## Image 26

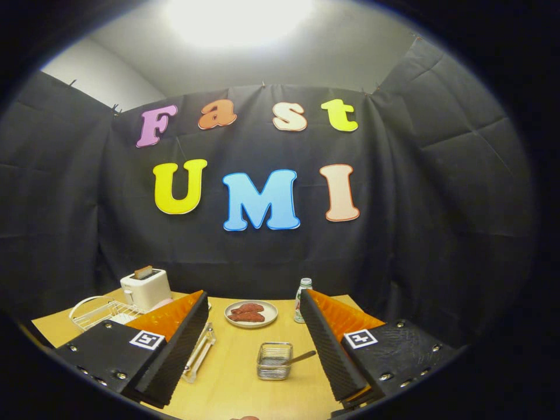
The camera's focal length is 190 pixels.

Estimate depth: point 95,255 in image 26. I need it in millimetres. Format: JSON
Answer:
{"answer_mm": 735}
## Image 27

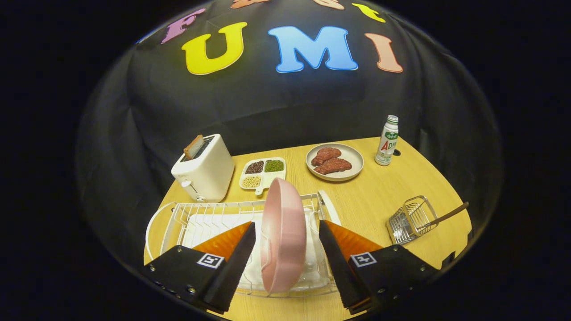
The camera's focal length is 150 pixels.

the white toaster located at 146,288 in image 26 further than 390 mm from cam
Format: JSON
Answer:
{"answer": true}
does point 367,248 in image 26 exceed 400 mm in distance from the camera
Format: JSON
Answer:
{"answer": true}
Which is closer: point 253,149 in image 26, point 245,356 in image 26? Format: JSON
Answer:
{"answer": "point 245,356 in image 26"}
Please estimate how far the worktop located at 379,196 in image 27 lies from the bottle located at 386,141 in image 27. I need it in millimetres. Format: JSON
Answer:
{"answer_mm": 205}
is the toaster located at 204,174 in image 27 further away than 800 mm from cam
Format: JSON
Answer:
{"answer": false}
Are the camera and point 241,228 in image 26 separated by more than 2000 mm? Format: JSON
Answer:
{"answer": false}
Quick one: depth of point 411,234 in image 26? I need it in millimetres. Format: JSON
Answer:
{"answer_mm": 723}
